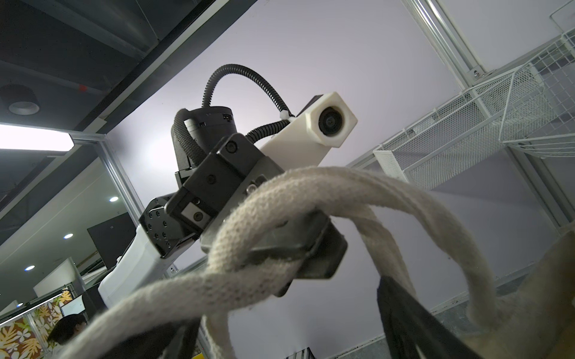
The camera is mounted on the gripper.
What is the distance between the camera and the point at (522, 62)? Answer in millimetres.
364 millimetres or so.
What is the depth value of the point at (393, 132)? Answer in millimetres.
It's roughly 541 millimetres from the lens.
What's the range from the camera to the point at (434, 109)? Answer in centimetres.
About 49.6 centimetres from the camera.
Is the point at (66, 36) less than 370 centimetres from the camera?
Yes
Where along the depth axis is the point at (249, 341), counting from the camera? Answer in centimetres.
Close to 66.0 centimetres.
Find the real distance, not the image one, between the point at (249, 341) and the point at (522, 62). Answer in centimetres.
approx 94.4 centimetres
